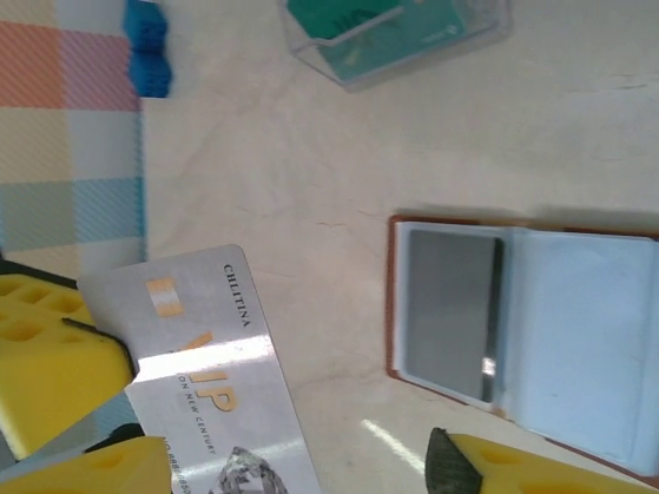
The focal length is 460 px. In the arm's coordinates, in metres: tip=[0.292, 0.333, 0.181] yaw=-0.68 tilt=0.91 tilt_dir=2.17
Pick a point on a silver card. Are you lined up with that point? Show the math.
Silver card: at (210, 377)
Going straight down, the gripper lands at: (601, 309)
Gap right in the image ≈ -0.051 m
Gap up in the image ≈ -0.002 m
Image right, in the arm's axes = (cos(yaw), sin(yaw)) = (cos(-0.68), sin(-0.68)) = (0.778, -0.629)
Image up, in the arm's axes = (-sin(yaw), cos(yaw)) = (0.629, 0.778)
Move = gap right * image right + gap up * image up = -0.051 * (0.778, -0.629) + (-0.002) * (0.629, 0.778) = (-0.041, 0.031) m
New position = tip + move = (0.292, 0.333) + (-0.041, 0.031) = (0.251, 0.364) m
Length of the move = sqrt((-0.041)^2 + 0.031^2) = 0.051 m
Lined up (within 0.02 m)? 0.051 >= 0.02, so no
